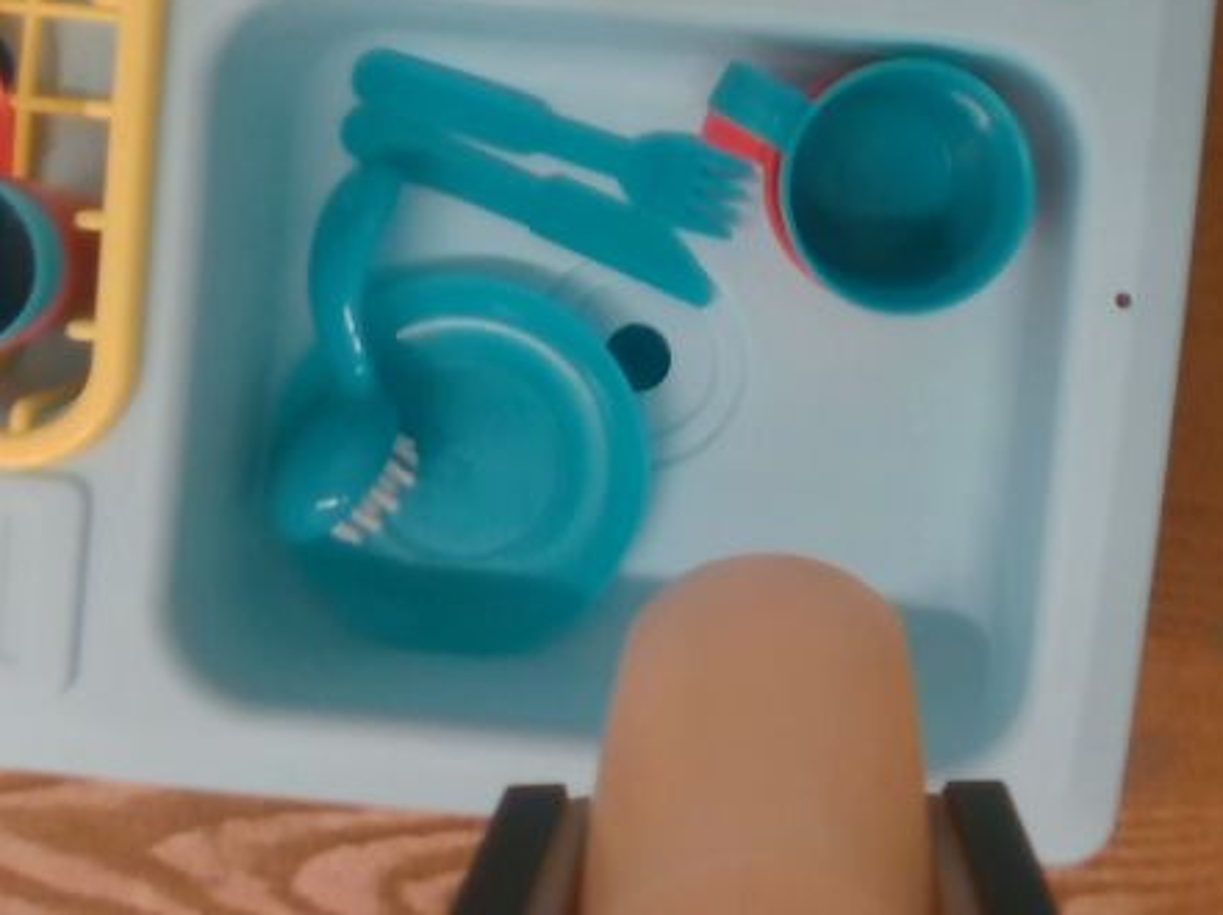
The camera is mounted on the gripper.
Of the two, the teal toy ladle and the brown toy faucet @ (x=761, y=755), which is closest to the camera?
brown toy faucet

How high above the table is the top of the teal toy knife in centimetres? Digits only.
4.2

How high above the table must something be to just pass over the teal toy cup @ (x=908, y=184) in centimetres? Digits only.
10.6

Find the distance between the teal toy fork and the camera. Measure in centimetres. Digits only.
44.1

